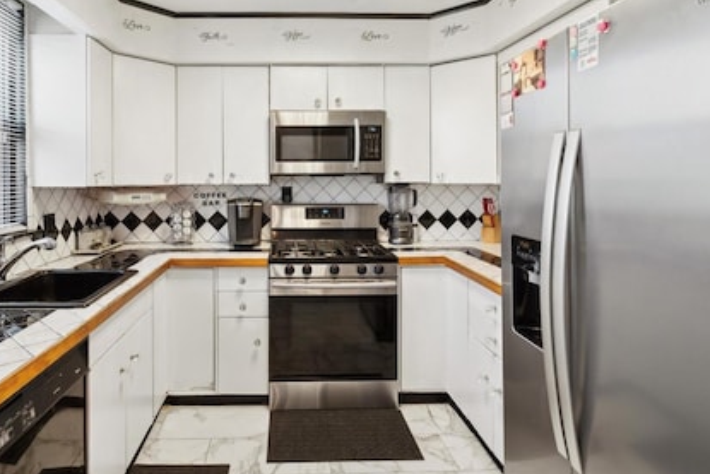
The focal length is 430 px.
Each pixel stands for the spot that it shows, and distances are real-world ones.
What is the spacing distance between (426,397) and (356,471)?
2.65ft

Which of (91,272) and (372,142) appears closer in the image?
(91,272)

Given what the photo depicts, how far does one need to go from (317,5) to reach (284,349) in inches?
85.3

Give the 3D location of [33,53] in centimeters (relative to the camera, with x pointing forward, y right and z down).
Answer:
(201, -175, -99)

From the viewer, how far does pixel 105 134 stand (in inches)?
89.8

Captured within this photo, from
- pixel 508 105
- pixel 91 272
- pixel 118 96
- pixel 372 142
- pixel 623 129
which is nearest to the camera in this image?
pixel 623 129

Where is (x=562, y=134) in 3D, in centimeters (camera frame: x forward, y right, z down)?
(124, 54, -28)

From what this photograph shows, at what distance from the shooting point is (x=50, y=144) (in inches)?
82.1

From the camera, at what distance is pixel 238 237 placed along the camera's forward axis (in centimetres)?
284

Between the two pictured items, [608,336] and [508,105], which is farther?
[508,105]

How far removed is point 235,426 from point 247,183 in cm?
150

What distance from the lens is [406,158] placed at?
2977mm

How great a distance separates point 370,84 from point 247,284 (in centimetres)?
157

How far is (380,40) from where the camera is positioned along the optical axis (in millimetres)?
2834

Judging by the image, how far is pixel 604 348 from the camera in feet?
3.82

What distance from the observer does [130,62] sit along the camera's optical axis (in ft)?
7.91

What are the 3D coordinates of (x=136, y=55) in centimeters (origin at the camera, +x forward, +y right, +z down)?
(242, -138, -114)

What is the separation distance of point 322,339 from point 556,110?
187cm

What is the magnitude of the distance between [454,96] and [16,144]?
2627 millimetres

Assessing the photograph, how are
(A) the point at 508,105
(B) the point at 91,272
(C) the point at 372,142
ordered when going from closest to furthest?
(A) the point at 508,105 < (B) the point at 91,272 < (C) the point at 372,142

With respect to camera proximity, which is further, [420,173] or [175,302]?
[420,173]

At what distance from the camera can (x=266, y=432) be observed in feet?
8.02

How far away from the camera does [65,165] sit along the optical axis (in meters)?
2.11
